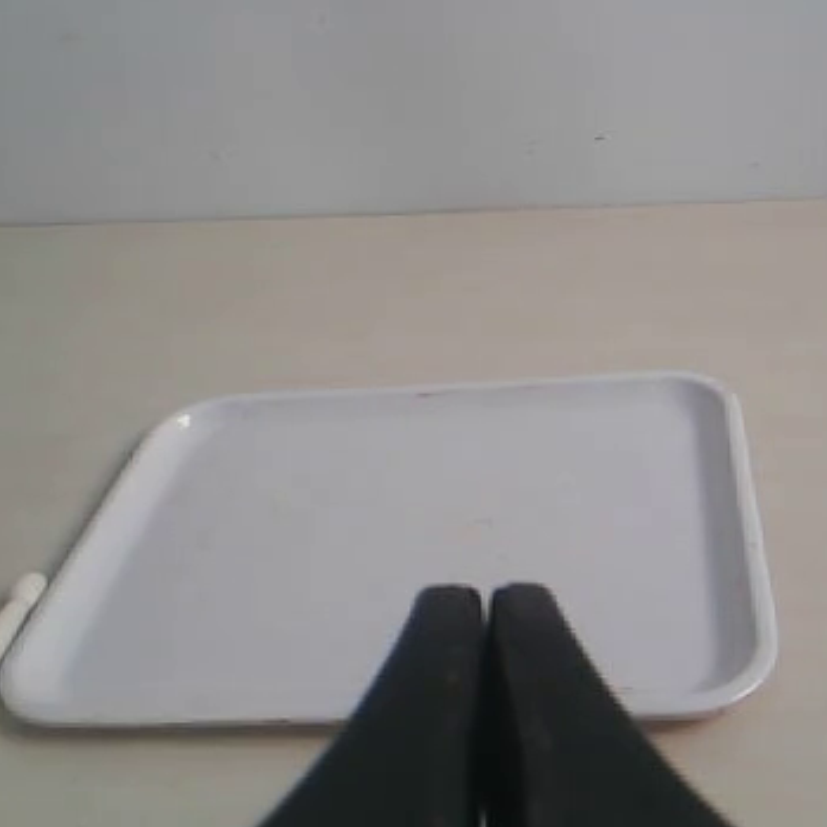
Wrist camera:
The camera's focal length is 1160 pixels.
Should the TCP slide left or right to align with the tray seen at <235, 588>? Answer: Left
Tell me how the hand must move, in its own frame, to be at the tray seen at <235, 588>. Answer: Left by 0.088 m; down by 0.164 m; forward by 0.278 m
